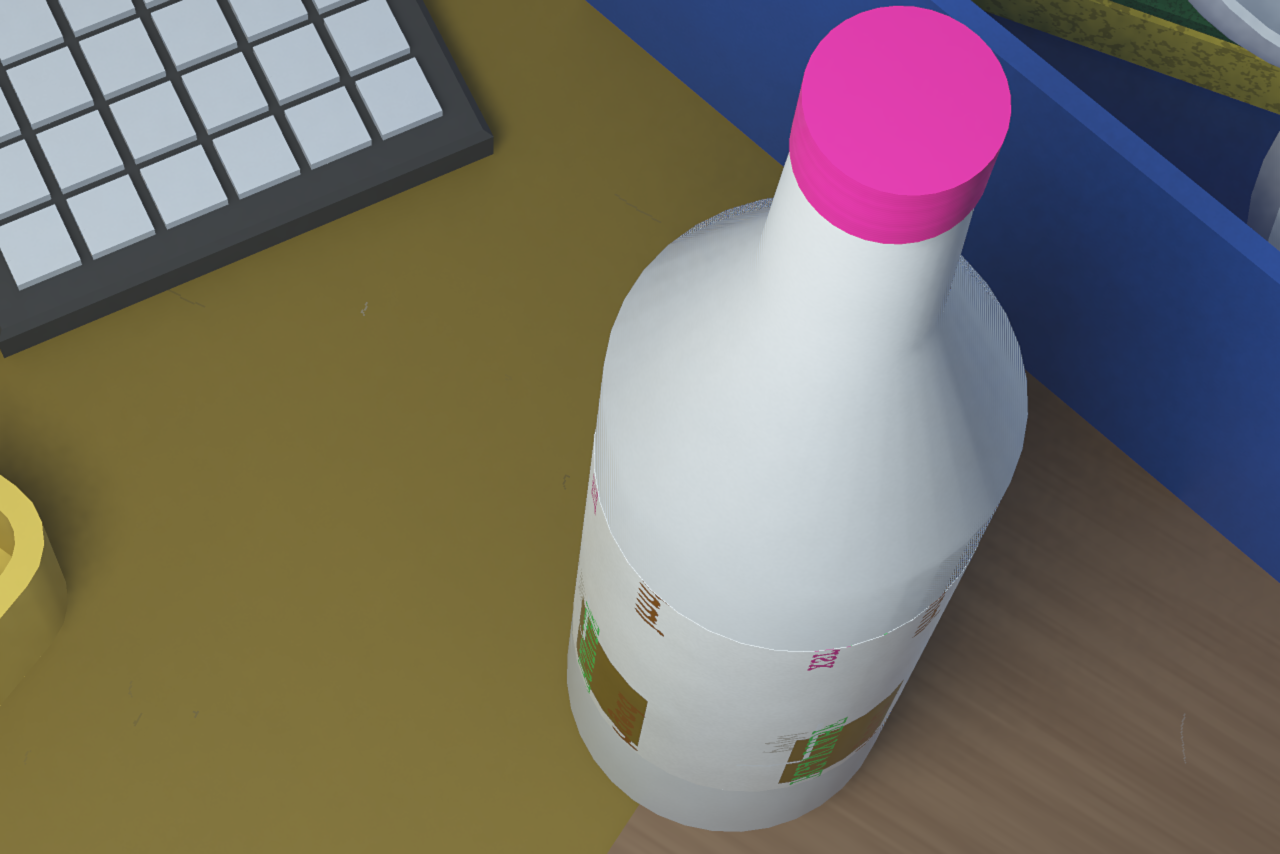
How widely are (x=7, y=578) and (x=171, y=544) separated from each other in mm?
59

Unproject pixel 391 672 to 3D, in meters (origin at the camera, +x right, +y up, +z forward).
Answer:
(-0.058, -0.058, 0.708)

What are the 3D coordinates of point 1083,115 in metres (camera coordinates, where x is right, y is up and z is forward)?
(0.093, 0.065, 0.633)

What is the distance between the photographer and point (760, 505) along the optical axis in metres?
0.511

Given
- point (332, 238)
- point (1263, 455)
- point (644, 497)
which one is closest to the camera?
point (644, 497)

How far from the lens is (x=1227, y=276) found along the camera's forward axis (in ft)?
2.086

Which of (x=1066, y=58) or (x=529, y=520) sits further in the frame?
(x=1066, y=58)

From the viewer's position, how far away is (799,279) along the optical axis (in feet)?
1.524

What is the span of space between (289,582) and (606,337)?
0.323ft

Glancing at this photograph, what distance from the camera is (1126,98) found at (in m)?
0.767

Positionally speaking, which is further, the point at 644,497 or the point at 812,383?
the point at 644,497

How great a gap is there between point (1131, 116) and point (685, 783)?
21.9cm

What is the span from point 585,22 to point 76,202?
138 millimetres

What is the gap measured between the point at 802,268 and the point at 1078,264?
9.16 inches

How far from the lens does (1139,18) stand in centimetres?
74.8

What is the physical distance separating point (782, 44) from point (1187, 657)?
0.572 feet

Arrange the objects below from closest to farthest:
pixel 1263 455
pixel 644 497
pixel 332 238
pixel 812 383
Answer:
pixel 812 383 → pixel 644 497 → pixel 1263 455 → pixel 332 238

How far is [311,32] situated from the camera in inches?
29.35

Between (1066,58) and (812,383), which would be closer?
(812,383)

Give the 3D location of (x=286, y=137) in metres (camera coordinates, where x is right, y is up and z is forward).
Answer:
(-0.086, 0.071, 0.739)

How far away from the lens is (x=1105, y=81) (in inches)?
30.25

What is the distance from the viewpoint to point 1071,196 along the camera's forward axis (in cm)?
66.0

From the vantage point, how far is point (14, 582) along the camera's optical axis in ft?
2.178
